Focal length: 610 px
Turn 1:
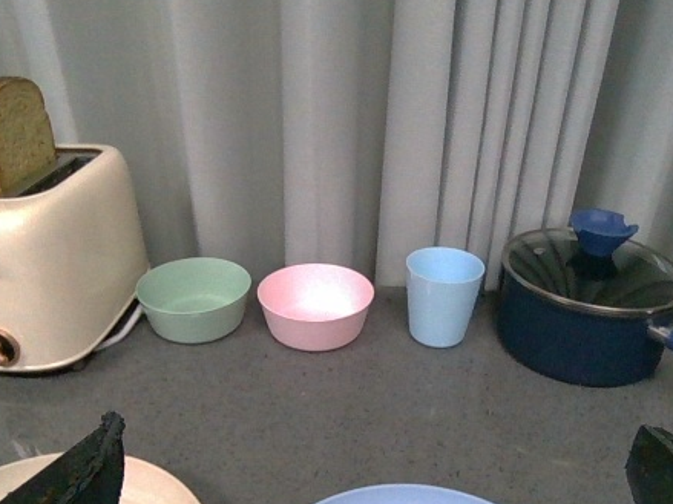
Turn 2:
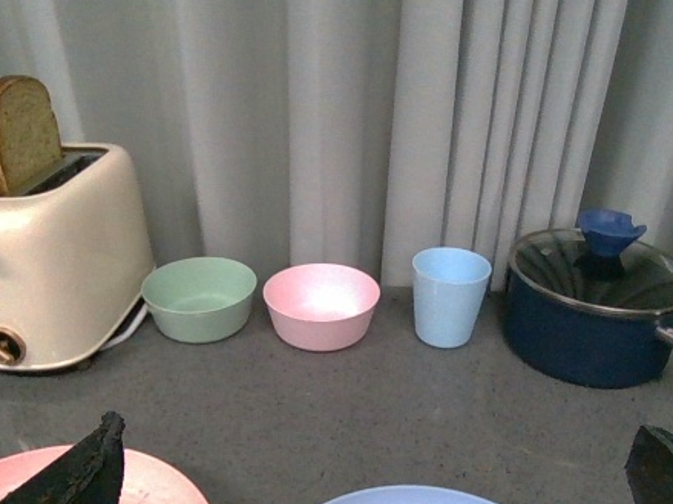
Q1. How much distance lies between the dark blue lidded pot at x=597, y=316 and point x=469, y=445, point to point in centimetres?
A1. Close to 15.9 cm.

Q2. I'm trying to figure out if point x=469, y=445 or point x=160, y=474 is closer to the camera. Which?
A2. Point x=160, y=474, by the look of it.

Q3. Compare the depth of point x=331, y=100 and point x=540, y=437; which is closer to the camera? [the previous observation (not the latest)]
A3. Point x=540, y=437 is nearer.

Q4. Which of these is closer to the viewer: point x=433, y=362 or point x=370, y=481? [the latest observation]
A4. The closer one is point x=370, y=481.

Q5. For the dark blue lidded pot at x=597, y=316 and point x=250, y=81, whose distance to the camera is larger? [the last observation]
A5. Point x=250, y=81 is the more distant one.

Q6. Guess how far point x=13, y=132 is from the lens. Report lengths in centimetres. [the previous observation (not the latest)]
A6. The depth is 57.5 cm.

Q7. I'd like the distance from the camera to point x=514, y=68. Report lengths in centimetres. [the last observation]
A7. It's roughly 60.2 cm from the lens.

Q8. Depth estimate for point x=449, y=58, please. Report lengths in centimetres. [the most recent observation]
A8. That's 60.3 cm.

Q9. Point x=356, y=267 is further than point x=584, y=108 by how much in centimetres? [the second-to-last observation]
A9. Approximately 12.9 cm.

